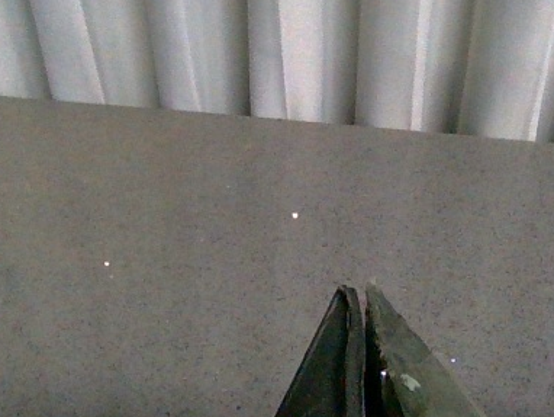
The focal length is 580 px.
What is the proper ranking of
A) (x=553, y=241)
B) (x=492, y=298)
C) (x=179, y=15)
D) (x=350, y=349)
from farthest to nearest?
1. (x=179, y=15)
2. (x=553, y=241)
3. (x=492, y=298)
4. (x=350, y=349)

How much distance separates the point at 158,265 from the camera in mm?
499

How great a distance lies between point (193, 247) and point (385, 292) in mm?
172

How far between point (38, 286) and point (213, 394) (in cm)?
18.7

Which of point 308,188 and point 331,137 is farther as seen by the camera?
point 331,137

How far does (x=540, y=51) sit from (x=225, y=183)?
1.216 ft

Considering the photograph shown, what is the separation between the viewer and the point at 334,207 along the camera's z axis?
56.8 cm

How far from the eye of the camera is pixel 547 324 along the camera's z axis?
42.4 cm

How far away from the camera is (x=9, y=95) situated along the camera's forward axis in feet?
2.67

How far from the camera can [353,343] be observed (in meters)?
0.08

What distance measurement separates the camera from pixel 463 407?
7.0 cm

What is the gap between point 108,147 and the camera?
2.247 feet

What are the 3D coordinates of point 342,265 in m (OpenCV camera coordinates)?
(0.056, 0.048, 0.492)

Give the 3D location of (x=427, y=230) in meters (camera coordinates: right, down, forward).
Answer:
(0.139, 0.020, 0.530)

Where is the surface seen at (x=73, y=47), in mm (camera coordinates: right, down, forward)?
(-252, -200, 719)

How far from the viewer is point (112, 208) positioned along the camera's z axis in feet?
1.88

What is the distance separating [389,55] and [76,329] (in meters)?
0.43

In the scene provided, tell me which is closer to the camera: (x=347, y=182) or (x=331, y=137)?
(x=347, y=182)

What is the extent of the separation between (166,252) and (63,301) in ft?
0.30

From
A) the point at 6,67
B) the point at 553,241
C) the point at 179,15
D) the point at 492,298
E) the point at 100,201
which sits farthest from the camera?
the point at 6,67

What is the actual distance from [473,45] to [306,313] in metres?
0.39

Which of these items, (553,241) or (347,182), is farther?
(347,182)

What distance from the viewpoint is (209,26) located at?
2.247 ft
